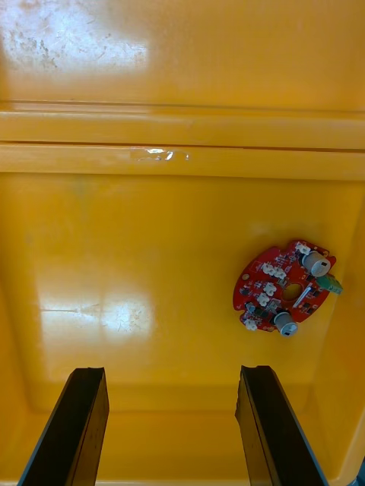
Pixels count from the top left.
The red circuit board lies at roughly 24.5 cm from the camera.
